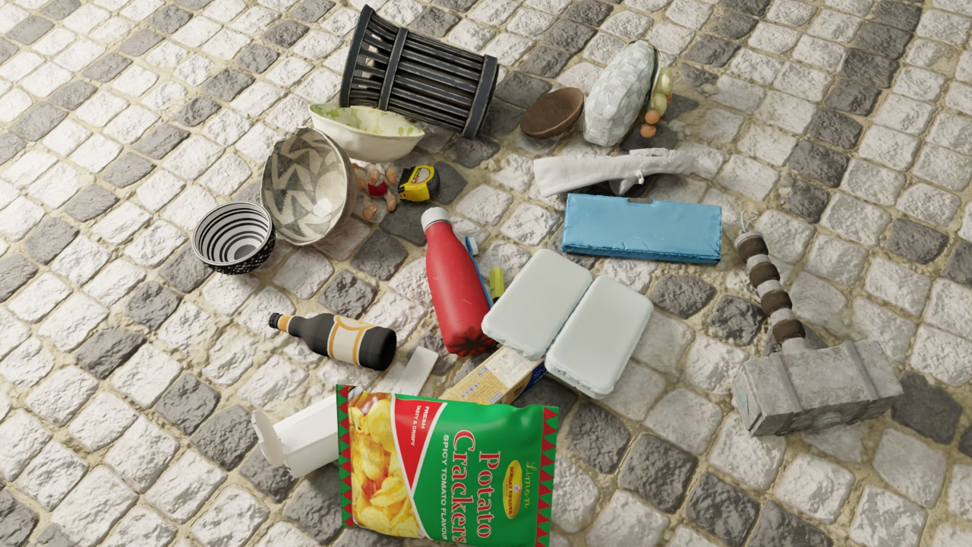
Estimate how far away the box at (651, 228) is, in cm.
103.2
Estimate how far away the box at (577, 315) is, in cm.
92.7
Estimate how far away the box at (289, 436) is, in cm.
84.9
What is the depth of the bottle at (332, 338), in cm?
96.8
